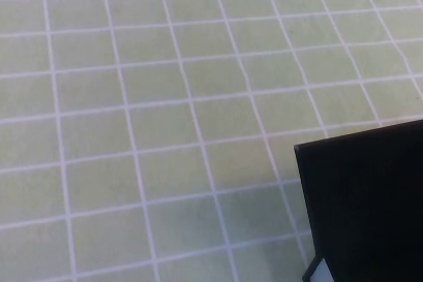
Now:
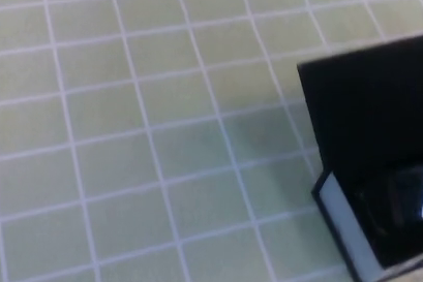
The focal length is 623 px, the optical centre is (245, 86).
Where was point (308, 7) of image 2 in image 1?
[306, 86]
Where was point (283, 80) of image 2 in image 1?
[280, 159]
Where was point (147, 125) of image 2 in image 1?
[143, 199]
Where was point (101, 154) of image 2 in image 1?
[97, 227]
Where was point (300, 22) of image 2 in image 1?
[297, 100]
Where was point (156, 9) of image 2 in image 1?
[159, 83]
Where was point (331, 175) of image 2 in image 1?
[323, 261]
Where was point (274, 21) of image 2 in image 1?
[272, 98]
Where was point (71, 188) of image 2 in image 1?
[66, 261]
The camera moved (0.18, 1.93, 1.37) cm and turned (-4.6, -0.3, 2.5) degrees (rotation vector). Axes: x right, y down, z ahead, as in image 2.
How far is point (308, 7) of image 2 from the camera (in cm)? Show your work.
Match in image 1: (306, 86)
Lens distortion: small
Corrected for the turn = (306, 86) rotated by (4.6, 0.3, -2.5) degrees = (308, 33)
Parallax in y = 33 - 7 = 26 px
Pixels from centre = 33 - 86 = -53 px
Depth = (focal length * move down - pixels from centre * move ahead) / parallax = (623 * 1.93 - (-53) * 1.37) / 26 = (1202.39 - (-72.61)) / 26 = 1275 / 26 = 49.0 cm
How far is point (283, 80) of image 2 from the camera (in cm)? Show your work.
Match in image 1: (280, 159)
Lens distortion: small
Corrected for the turn = (280, 159) rotated by (4.6, 0.3, -2.5) degrees = (285, 107)
Parallax in y = 107 - 80 = 27 px
Pixels from centre = 107 - 86 = 21 px
Depth = (focal length * move down - pixels from centre * move ahead) / parallax = (623 * 1.93 - 21 * 1.37) / 27 = (1202.39 - 28.77) / 27 = 1173.62 / 27 = 43.5 cm
